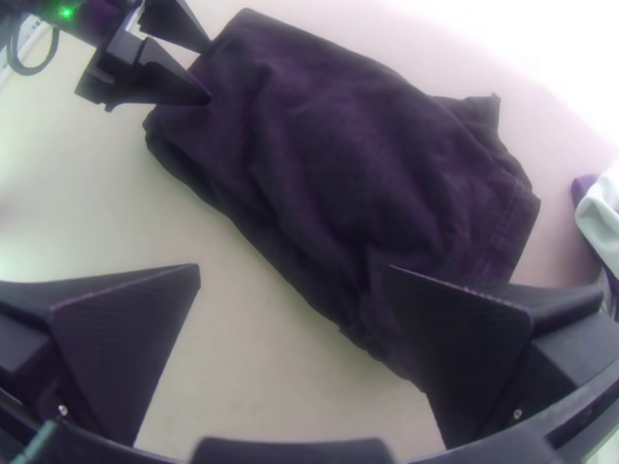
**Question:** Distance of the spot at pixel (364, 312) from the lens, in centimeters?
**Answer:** 17.3 centimeters

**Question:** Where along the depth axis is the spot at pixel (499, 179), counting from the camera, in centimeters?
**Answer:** 16.3 centimeters

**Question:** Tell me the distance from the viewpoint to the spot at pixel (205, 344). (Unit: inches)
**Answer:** 8.4 inches

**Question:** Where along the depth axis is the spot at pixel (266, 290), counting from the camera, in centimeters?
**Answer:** 21.8 centimeters

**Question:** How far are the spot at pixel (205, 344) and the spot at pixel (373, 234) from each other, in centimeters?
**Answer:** 15.5 centimeters

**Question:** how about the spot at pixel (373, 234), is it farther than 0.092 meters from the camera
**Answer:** yes

